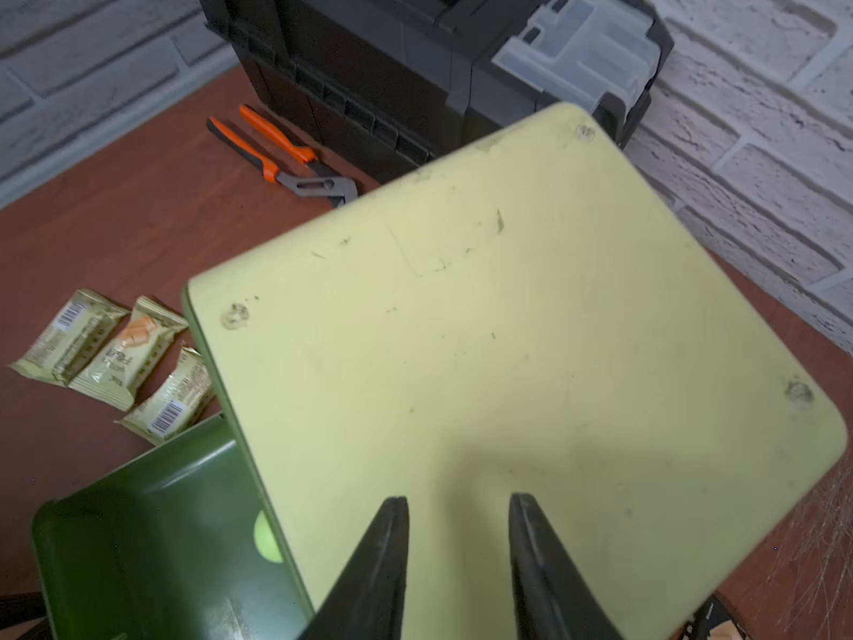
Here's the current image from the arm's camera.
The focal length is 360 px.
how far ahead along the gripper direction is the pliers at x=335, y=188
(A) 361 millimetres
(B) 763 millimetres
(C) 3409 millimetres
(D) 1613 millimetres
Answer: A
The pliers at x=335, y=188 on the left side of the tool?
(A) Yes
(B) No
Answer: A
